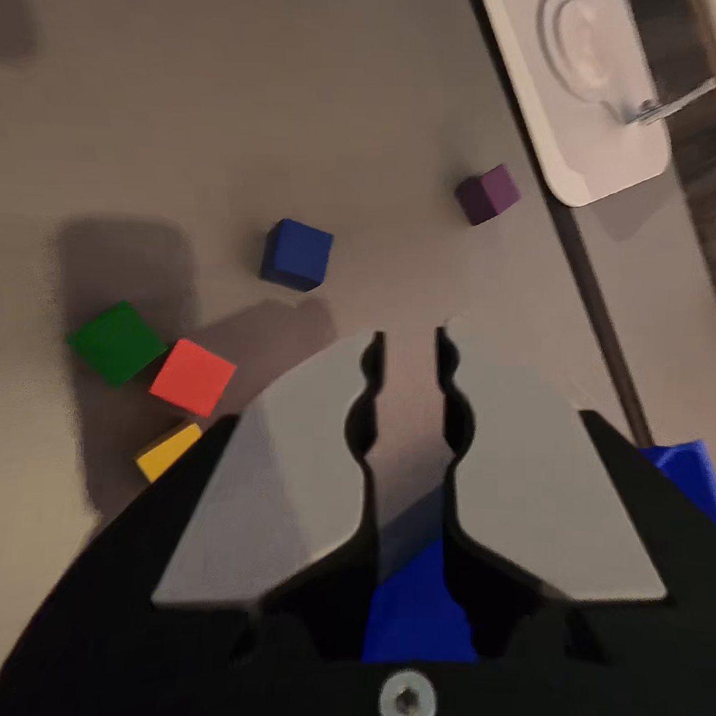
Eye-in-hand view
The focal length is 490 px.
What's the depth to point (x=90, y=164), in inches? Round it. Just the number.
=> 9
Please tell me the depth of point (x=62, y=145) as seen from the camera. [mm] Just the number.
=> 222
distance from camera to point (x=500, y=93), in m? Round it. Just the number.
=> 0.33
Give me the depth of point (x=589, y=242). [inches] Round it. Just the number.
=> 14
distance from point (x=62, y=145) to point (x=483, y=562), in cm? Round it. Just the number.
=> 24
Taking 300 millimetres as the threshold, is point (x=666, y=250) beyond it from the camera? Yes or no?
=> Yes
